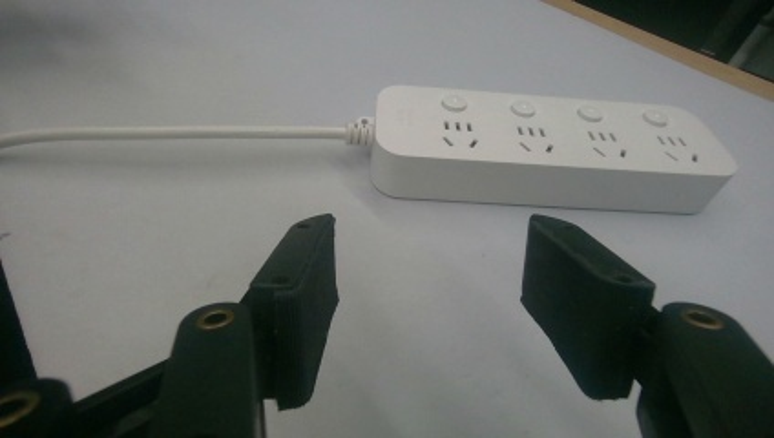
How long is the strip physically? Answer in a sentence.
The maximum extent of the strip is roughly 0.204 m.
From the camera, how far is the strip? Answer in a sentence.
The strip is at a depth of 0.212 m.
